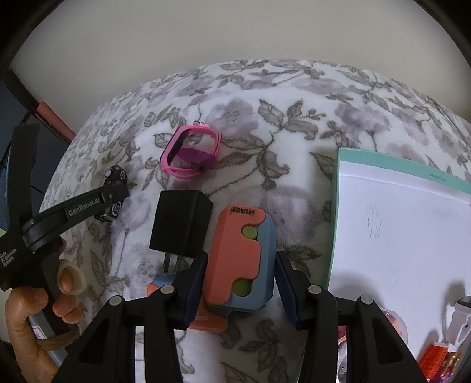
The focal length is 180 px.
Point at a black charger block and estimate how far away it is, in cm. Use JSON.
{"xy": [184, 211], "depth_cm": 13.3}
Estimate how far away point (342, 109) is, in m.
0.163
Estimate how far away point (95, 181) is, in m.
0.248
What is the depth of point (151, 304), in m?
0.062
